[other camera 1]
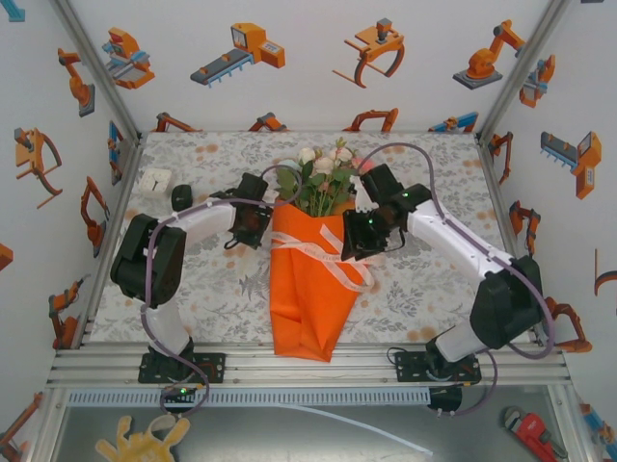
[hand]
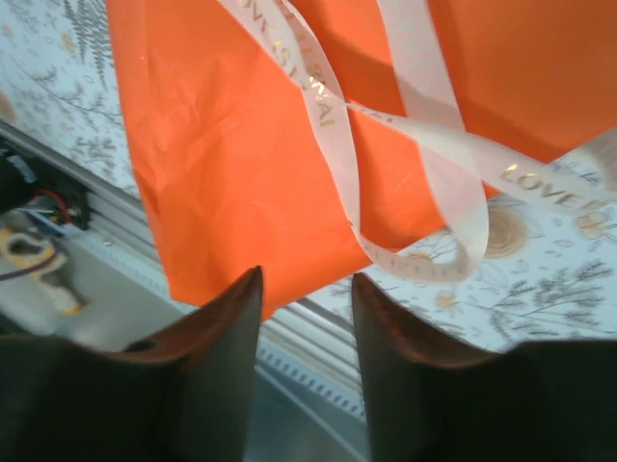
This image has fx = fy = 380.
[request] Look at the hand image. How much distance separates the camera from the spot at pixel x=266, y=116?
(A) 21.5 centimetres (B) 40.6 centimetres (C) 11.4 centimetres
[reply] (A)
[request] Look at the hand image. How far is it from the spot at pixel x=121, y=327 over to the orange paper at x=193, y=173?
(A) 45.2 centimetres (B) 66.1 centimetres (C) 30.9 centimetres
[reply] (A)
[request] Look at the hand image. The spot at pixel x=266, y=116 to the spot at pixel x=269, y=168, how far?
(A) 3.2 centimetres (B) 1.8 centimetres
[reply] (A)
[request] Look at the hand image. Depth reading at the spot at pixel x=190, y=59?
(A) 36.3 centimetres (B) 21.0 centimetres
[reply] (B)
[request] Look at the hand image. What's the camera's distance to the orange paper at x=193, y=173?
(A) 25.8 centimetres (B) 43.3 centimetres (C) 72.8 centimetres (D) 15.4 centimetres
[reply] (A)
